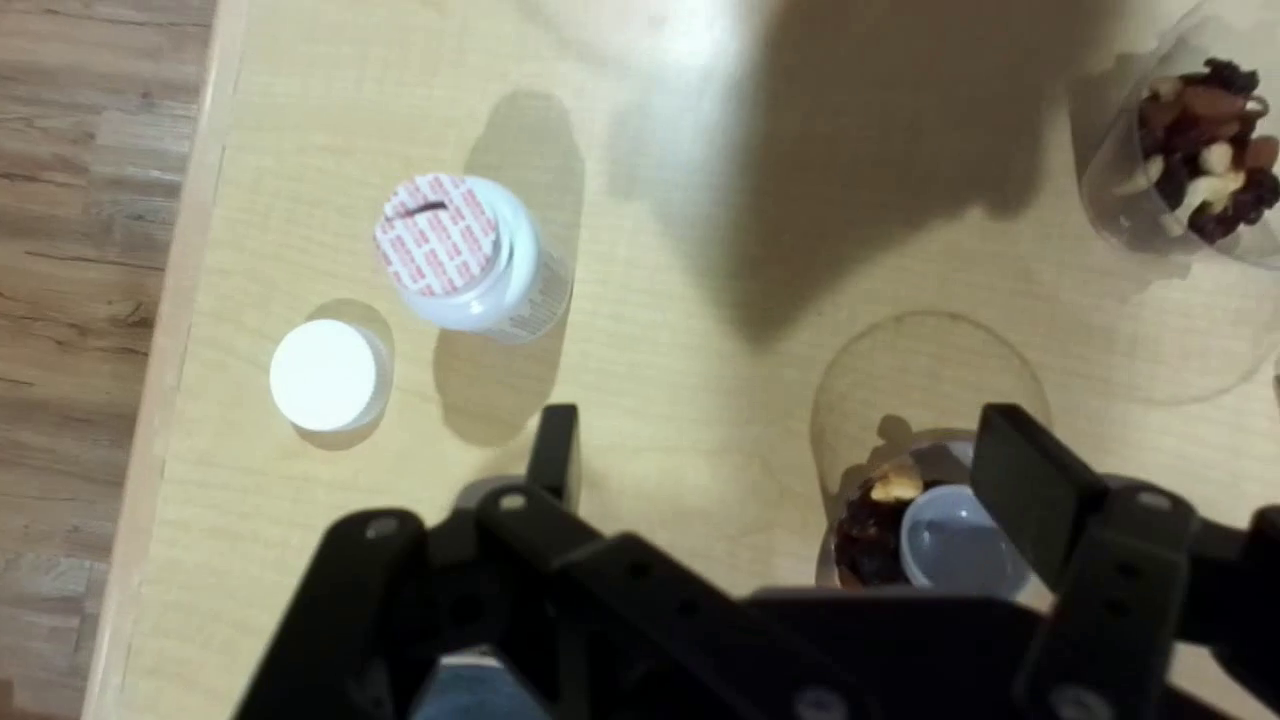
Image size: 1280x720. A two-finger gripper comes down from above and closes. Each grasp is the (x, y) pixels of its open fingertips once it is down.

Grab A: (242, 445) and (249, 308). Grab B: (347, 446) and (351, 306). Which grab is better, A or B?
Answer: B

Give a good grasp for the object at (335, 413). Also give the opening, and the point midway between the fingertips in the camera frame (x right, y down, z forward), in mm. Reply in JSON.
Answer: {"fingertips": [[331, 454], [352, 298]], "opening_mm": 65, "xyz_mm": [-125, 6, 303]}

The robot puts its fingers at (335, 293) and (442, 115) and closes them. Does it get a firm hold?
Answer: No

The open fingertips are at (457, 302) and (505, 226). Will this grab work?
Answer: No

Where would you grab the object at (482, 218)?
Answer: [[423, 353], [539, 176]]

